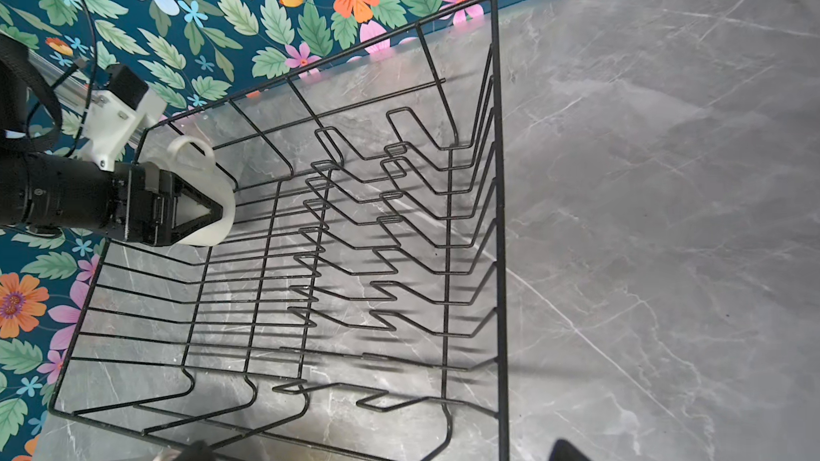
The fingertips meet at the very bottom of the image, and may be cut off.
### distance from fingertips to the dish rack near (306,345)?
29 cm.

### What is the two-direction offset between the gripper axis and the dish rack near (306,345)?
Left 7 cm and down 15 cm.

